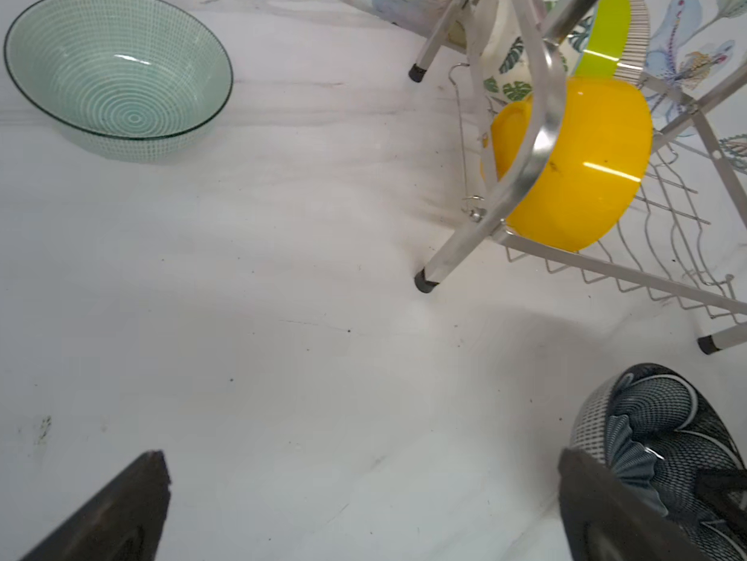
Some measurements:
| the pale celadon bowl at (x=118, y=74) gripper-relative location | Left 6.3 inches; up 2.4 inches; forward 9.1 inches. |
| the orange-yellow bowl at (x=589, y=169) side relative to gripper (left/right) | Right. |
